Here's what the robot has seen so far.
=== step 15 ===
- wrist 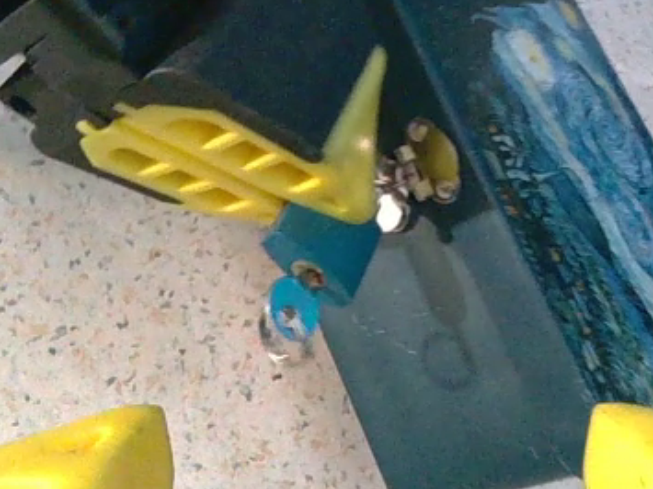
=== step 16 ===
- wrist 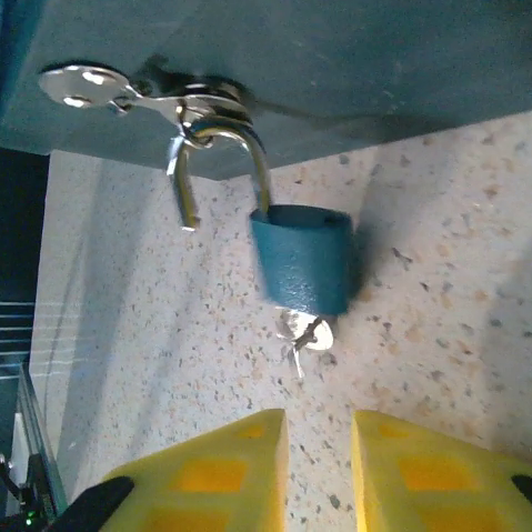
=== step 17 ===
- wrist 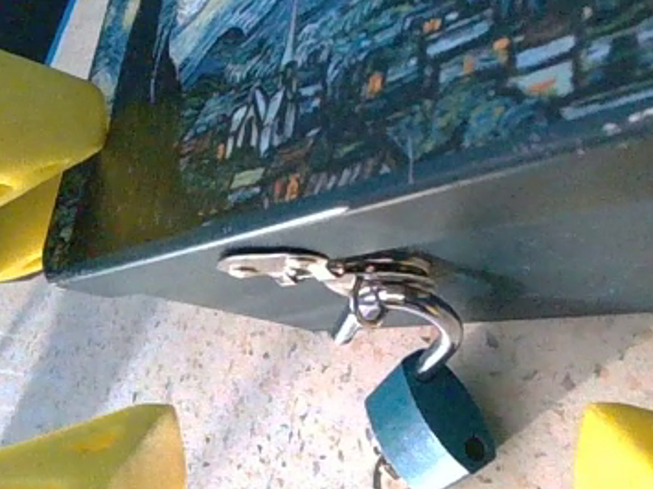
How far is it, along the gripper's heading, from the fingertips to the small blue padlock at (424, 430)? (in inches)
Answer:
1.2
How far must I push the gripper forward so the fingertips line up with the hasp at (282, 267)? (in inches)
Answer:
0.9
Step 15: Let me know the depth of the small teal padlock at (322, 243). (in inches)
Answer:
6.4
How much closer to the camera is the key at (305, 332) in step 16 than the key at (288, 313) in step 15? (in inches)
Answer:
1.3
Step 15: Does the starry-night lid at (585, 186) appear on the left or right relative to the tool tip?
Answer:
right
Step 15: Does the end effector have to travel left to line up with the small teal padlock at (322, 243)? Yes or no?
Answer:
Yes.
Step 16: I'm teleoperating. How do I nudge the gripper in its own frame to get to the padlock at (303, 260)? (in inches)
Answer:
left by 0.1, up by 1.3, forward by 0.7
